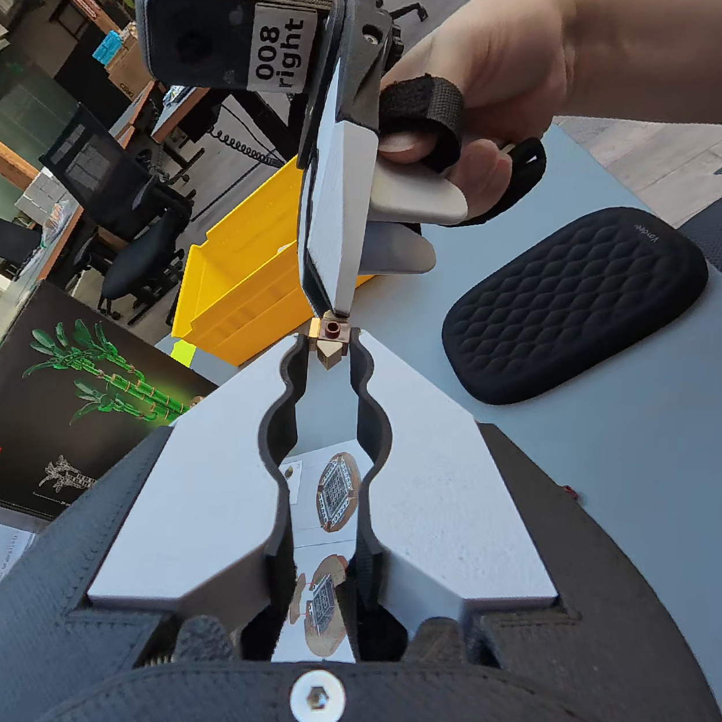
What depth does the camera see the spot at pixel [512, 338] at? 376 mm
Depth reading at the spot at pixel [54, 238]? 2484 mm
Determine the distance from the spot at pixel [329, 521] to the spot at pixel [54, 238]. 2796 mm
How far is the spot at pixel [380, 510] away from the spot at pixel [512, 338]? 323 mm
